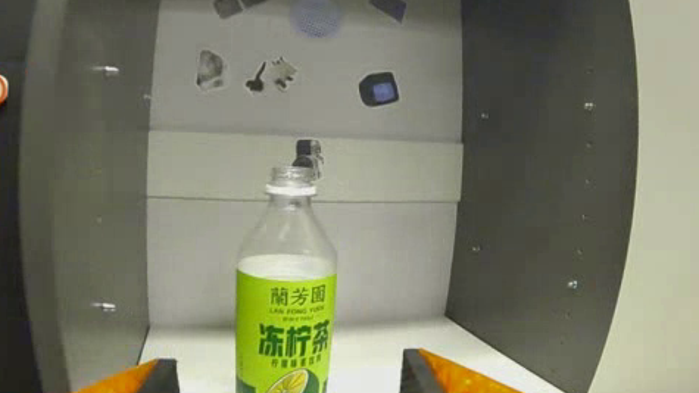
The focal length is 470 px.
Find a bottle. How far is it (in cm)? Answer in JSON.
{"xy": [286, 256], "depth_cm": 27.4}
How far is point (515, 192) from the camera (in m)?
0.41
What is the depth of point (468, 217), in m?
0.50
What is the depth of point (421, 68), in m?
0.53
